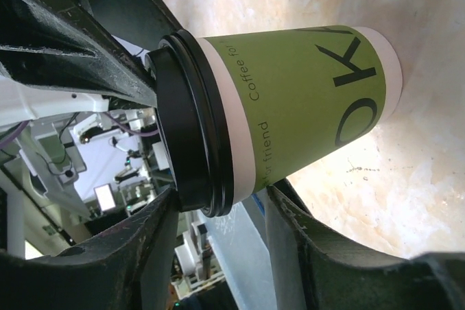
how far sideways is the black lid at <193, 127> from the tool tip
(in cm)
About 1 centimetre left, I think.
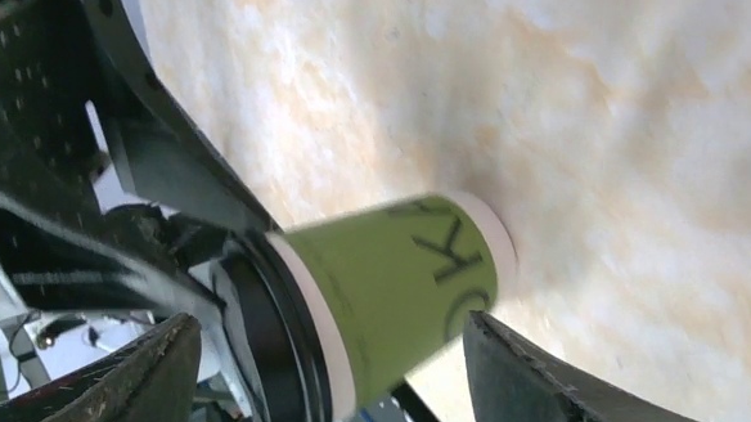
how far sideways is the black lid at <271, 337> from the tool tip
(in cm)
About 2 centimetres left, I think.
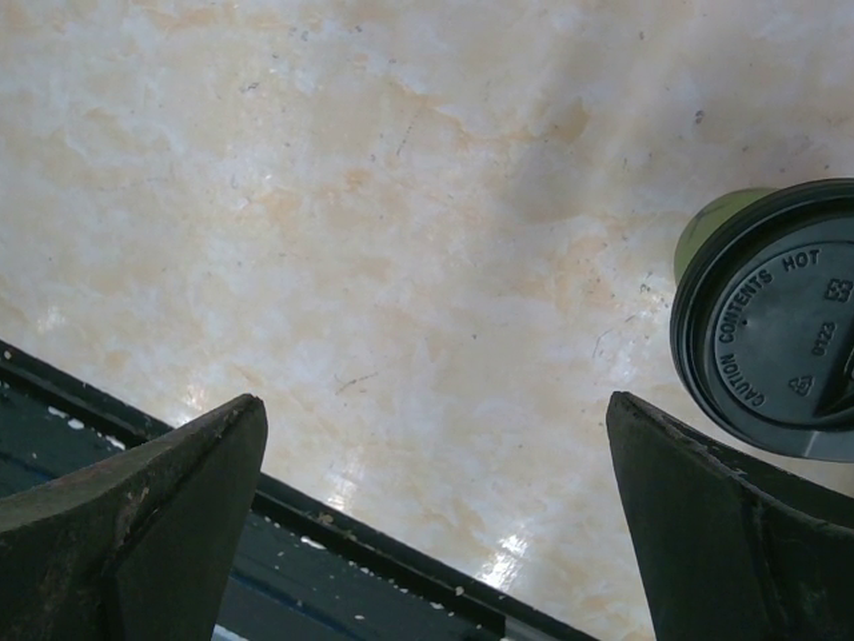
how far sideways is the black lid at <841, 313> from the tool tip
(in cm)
About 12 centimetres right, I think.
